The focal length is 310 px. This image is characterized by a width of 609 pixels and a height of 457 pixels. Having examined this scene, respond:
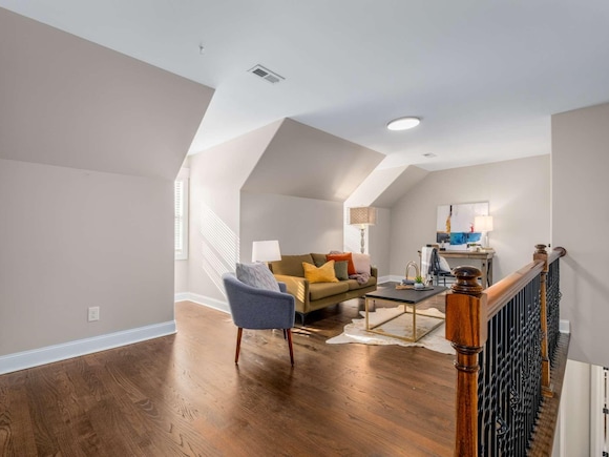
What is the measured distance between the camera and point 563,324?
139 inches

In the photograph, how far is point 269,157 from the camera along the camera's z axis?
409 cm

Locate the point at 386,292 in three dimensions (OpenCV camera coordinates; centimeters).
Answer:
(100, 78, 381)

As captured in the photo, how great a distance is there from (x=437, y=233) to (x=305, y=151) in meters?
3.84

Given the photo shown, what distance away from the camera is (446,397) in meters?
2.24

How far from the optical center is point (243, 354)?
2970mm

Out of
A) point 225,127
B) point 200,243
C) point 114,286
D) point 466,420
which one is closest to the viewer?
point 466,420

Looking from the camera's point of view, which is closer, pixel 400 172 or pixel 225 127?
pixel 225 127

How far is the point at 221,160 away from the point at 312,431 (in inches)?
149

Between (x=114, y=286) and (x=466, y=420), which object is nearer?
(x=466, y=420)

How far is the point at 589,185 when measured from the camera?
3416mm

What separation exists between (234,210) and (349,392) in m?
2.94

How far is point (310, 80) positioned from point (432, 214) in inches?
196

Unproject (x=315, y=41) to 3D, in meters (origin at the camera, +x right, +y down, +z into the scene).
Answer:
(0.08, -1.35, 2.23)

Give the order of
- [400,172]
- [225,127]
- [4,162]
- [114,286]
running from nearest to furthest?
1. [4,162]
2. [114,286]
3. [225,127]
4. [400,172]

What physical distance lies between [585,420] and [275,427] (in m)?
5.11

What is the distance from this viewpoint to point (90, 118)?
2656mm

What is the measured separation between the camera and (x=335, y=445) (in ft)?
5.62

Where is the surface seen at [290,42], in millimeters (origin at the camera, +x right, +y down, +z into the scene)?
(-105, -1346, 2239)

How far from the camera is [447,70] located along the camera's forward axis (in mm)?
2694

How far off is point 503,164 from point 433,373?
4.97 metres

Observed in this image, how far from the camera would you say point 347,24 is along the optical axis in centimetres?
206

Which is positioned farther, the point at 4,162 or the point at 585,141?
the point at 585,141
